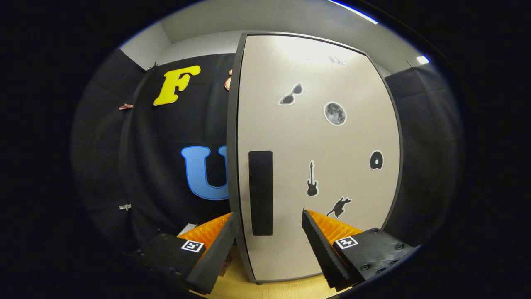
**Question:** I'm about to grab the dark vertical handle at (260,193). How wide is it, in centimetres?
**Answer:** Roughly 3.6 centimetres.

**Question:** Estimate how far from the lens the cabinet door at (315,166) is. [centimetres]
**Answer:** About 21.1 centimetres from the camera.

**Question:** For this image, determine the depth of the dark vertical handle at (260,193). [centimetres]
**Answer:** I'd estimate 20.5 centimetres.

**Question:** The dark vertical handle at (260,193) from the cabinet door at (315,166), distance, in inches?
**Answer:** About 4.0 inches apart.

